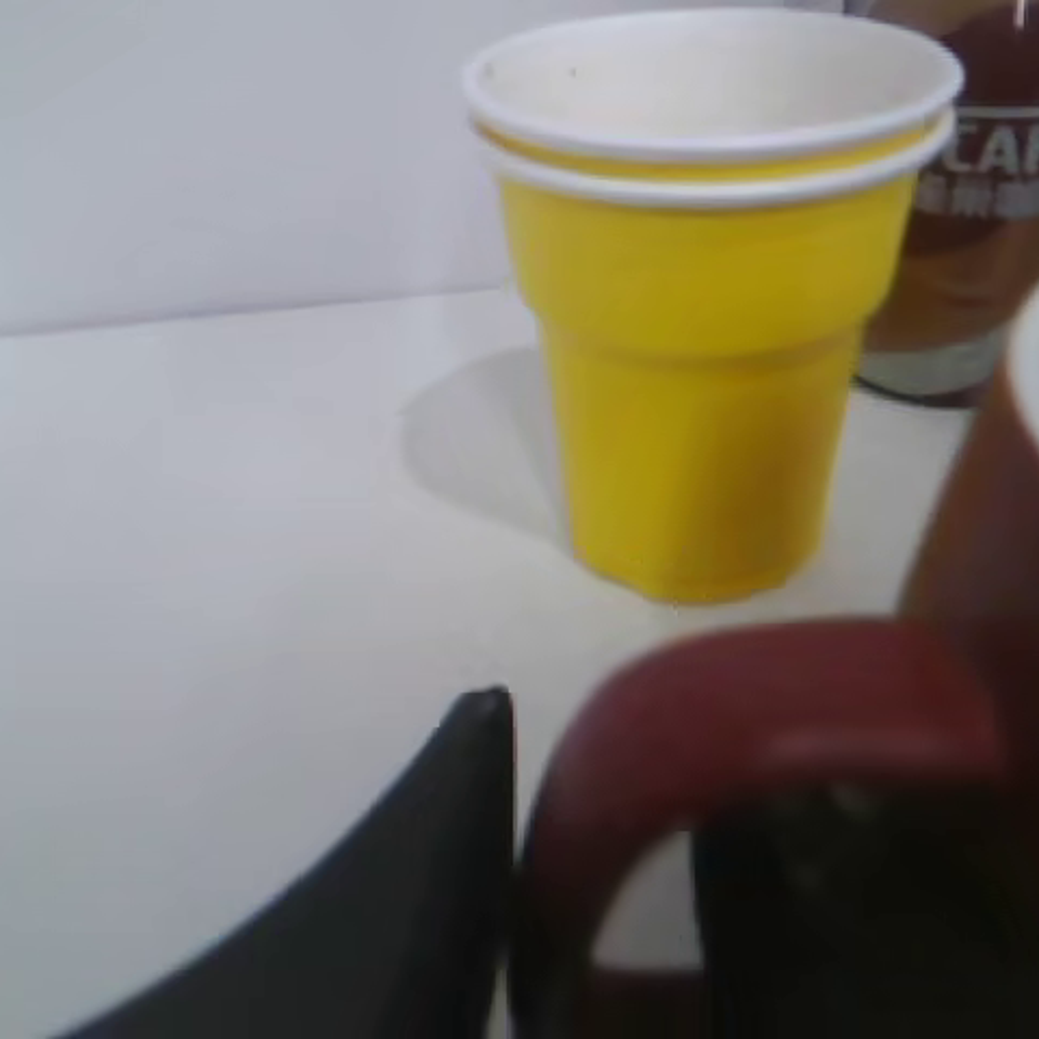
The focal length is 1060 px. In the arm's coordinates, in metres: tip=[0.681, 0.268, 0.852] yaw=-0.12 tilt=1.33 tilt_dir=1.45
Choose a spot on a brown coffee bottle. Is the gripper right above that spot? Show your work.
Brown coffee bottle: pixel (1011, 195)
Where the gripper would land: (602, 932)
Gap right in the image ≈ 0.080 m
Gap up in the image ≈ 0.122 m
Image right, in the arm's axes = (cos(yaw), sin(yaw)) = (cos(-0.12), sin(-0.12)) = (0.993, -0.120)
Image up, in the arm's axes = (-sin(yaw), cos(yaw)) = (0.120, 0.993)
Move = gap right * image right + gap up * image up = 0.080 * (0.993, -0.120) + 0.122 * (0.120, 0.993) = (0.094, 0.112) m
Goal = tip + move = (0.681, 0.268) + (0.094, 0.112) = (0.775, 0.380) m
Length of the move = sqrt(0.094^2 + 0.112^2) = 0.146 m
Lined up (within 0.02 m)? 0.146 >= 0.02, so no
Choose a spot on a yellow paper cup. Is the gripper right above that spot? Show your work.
Yellow paper cup: pixel (708, 327)
Where the gripper would land: (602, 932)
Gap right in the image ≈ 0.015 m
Gap up in the image ≈ 0.055 m
Image right, in the arm's axes = (cos(yaw), sin(yaw)) = (cos(-0.12), sin(-0.12)) = (0.993, -0.120)
Image up, in the arm's axes = (-sin(yaw), cos(yaw)) = (0.120, 0.993)
Move = gap right * image right + gap up * image up = 0.015 * (0.993, -0.120) + 0.055 * (0.120, 0.993) = (0.021, 0.053) m
Goal = tip + move = (0.681, 0.268) + (0.021, 0.053) = (0.702, 0.321) m
Length of the move = sqrt(0.021^2 + 0.053^2) = 0.057 m
Lined up (within 0.02 m)? 0.057 >= 0.02, so no
